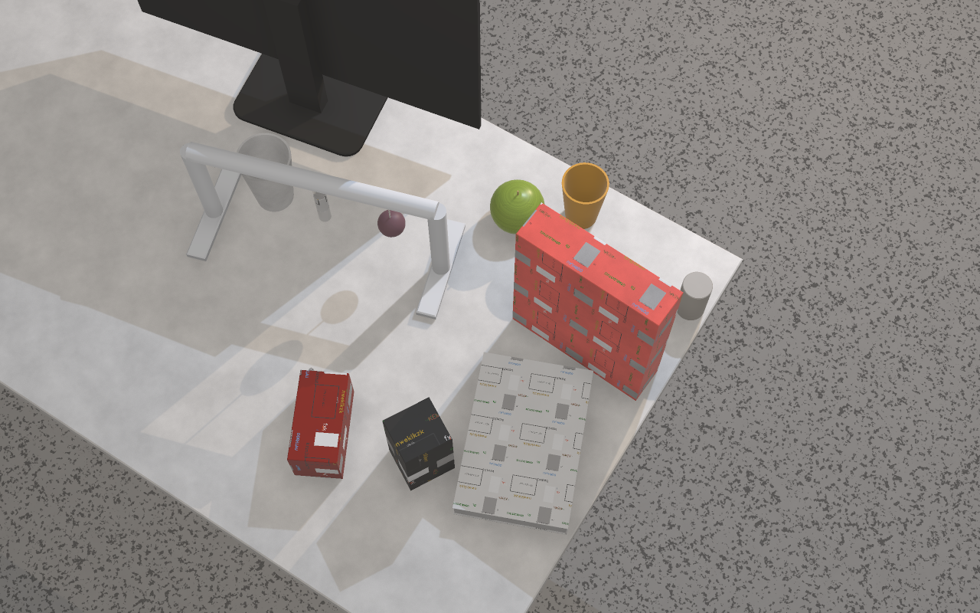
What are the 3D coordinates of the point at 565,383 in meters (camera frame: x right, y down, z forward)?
(0.106, 0.108, 1.784)

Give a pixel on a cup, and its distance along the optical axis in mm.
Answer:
(584,189), 1906 mm

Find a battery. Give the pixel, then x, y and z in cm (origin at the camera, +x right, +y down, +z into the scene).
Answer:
(322, 206), at (-23.6, -14.1, 178.6)

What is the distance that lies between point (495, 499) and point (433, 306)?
31.0cm

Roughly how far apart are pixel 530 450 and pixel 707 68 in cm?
142.8

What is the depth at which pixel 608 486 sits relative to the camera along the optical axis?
2486 mm

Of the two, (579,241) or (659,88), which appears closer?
(579,241)

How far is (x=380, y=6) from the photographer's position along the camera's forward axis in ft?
5.625

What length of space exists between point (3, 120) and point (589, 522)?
1.280 m

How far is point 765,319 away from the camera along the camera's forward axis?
2.631 m

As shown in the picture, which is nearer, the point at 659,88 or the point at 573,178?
the point at 573,178

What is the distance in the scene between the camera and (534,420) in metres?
1.761

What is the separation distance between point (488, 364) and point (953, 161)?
1.477 meters

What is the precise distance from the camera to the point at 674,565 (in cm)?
242.3

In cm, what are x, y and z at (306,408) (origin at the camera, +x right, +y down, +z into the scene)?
(-24.9, 13.9, 172.4)

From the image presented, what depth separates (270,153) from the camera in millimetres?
1823

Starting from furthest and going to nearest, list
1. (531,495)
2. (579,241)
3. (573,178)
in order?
(573,178), (531,495), (579,241)

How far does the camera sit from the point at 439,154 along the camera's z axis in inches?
77.65

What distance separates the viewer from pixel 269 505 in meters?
1.745
